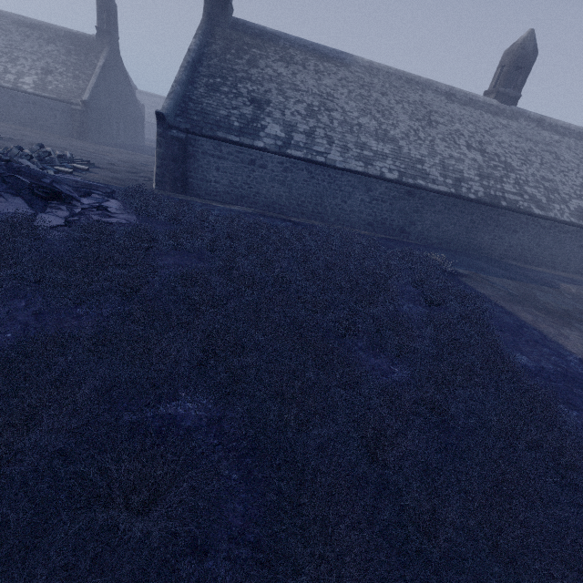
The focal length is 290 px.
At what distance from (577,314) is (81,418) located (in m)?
14.2

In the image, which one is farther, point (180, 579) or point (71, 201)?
point (71, 201)

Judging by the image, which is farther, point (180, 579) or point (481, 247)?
point (481, 247)

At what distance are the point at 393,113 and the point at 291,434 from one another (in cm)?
1904

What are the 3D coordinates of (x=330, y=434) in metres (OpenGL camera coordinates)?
(0.38, -1.40, -2.85)

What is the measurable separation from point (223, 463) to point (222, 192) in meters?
13.8

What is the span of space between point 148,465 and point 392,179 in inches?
620

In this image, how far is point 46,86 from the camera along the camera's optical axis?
83.1ft

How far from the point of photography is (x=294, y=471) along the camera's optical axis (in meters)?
2.63

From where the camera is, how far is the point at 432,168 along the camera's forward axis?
15812mm

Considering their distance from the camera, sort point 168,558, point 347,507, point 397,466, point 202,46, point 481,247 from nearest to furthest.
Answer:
point 168,558, point 347,507, point 397,466, point 202,46, point 481,247

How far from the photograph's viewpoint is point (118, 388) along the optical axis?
3.08m

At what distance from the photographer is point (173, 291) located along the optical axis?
494 cm

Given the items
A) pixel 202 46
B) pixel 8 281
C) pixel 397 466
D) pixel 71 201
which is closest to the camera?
pixel 397 466

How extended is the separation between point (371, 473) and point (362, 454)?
181 millimetres

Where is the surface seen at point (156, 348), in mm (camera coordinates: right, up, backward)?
(-1676, -705, -3611)

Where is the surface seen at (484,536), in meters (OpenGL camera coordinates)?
(1.58, -2.02, -2.40)

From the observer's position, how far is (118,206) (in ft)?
31.7

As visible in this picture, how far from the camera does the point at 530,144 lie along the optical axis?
19.0 metres

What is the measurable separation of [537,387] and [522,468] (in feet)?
7.38

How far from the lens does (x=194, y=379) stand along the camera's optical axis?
340 centimetres

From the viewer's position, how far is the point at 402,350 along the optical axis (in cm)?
515

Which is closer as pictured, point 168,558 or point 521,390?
point 168,558
